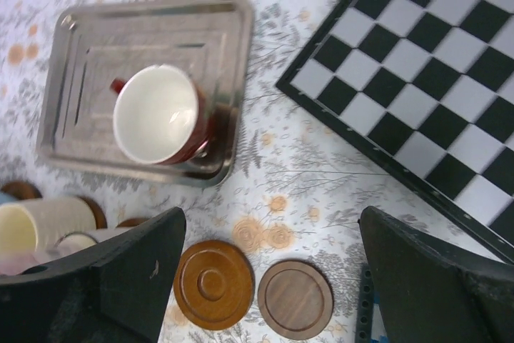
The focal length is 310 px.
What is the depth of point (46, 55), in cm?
51.6
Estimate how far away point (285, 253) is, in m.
0.367
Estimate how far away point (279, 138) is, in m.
0.381
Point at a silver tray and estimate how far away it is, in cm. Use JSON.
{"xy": [188, 33], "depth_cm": 43.3}
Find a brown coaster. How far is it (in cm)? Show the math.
Pixel: (295, 293)
Endpoints: (258, 300), (333, 300)
Size in the image = 333 − 258 = 75 px
True size ≈ 8.8 cm
Distance = focal length × true size ÷ size in the image = 310 × 8.8 ÷ 75 = 36.4 cm
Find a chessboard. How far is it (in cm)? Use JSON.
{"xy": [434, 78], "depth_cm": 31.4}
